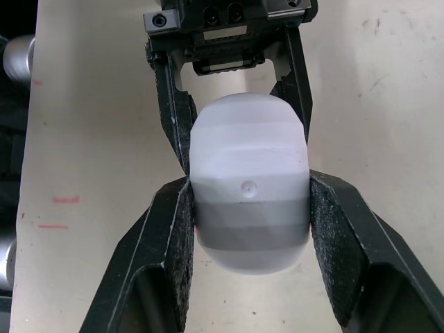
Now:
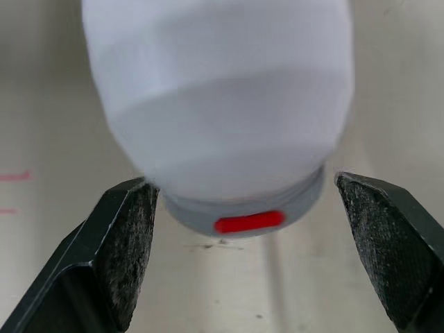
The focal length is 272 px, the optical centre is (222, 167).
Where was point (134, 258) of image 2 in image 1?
on the gripper
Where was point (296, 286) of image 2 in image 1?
[281, 292]
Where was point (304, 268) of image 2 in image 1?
[288, 280]
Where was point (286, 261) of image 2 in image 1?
[275, 274]
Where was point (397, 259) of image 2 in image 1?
on the gripper
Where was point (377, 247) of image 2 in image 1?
on the gripper
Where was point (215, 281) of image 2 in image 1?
[222, 286]
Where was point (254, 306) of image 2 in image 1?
[250, 306]
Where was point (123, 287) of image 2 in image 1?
on the gripper
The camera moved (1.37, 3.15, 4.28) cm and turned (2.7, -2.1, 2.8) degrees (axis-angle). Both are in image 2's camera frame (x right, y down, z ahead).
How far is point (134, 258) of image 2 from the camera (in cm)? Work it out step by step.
Same point in image 1: it moves with the camera, so can't triangulate
Depth ≈ 7.3 cm
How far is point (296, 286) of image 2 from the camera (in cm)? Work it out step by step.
Same point in image 1: (281, 292)
Lens distortion: small
Corrected for the turn = (281, 292) rotated by (-2.7, 2.1, -2.8) degrees = (300, 306)
Disparity in y = 306 − 286 = 20 px
Pixels from centre = 306 − 167 = 139 px
Depth = (focal length × move down − pixels from centre × move ahead) ÷ disparity = (272 × 3.15 − 139 × 4.28) ÷ 20 = (856.8 − 594.92) ÷ 20 = 261.88 ÷ 20 = 13.1 cm
